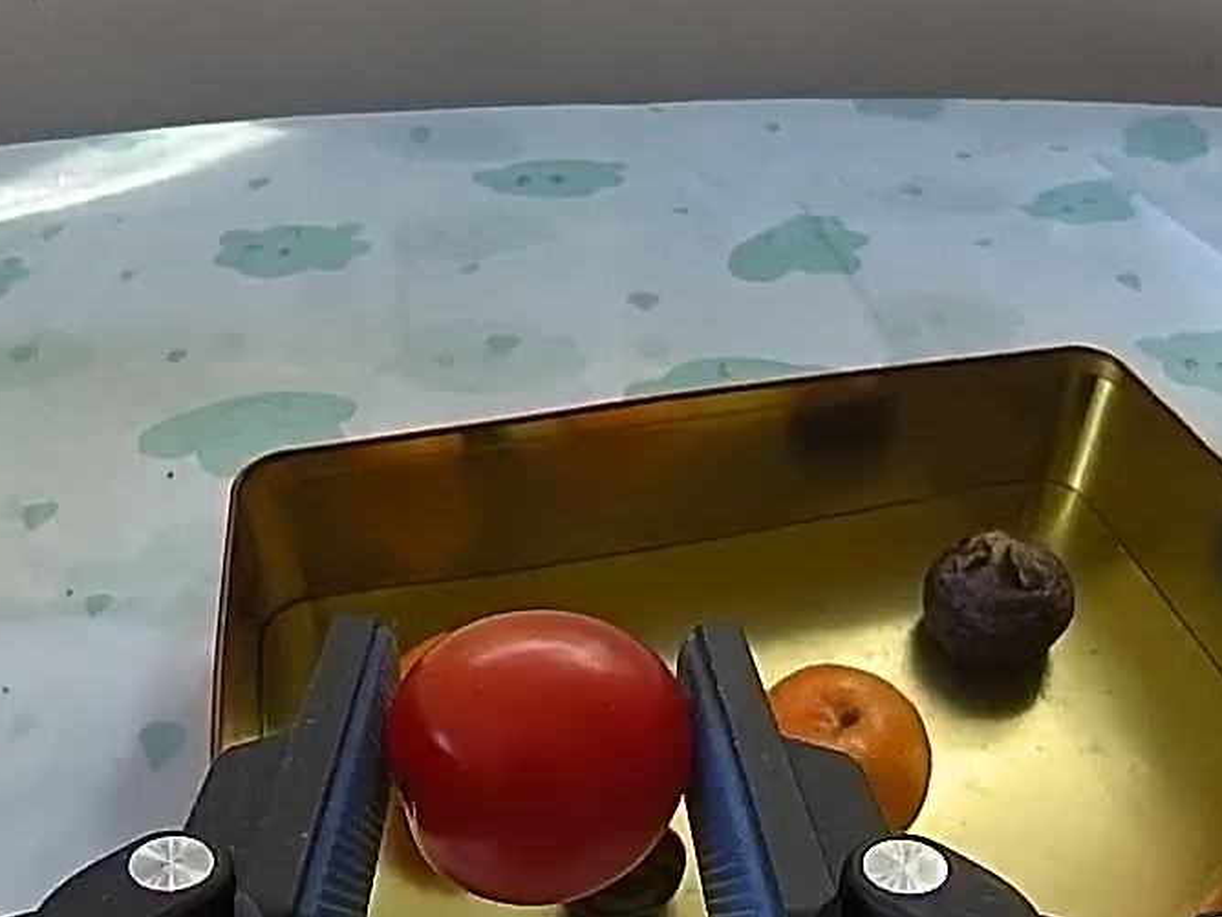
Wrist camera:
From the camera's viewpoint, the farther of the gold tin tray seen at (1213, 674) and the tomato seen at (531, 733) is the gold tin tray.
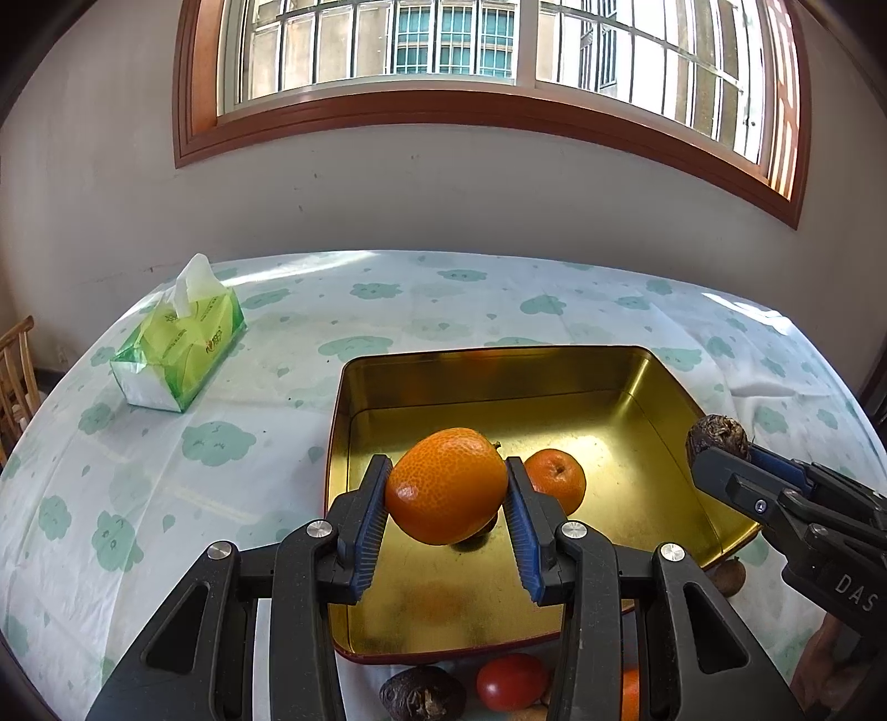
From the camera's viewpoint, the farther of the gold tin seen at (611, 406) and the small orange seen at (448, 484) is the gold tin.
